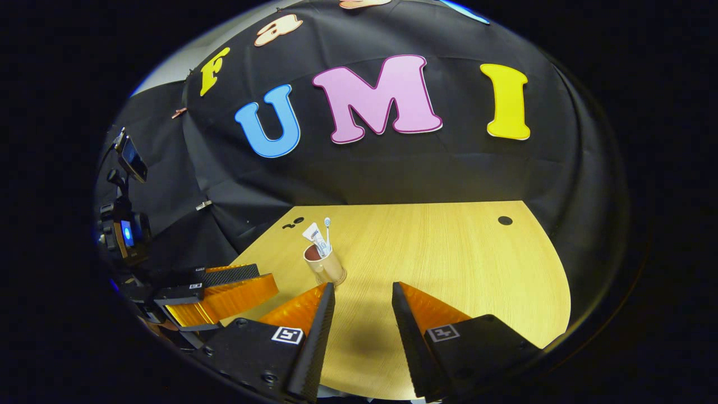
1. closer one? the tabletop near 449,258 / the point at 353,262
The tabletop near 449,258, it seems.
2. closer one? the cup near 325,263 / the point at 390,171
The cup near 325,263, it seems.
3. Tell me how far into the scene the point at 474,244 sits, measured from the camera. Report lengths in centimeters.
Roughly 40.2 centimeters.
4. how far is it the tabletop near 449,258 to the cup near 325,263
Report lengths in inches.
roughly 11.8 inches
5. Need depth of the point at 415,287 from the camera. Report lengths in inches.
13.8 inches, roughly.
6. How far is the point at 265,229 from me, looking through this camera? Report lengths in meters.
I'd estimate 1.000 meters.
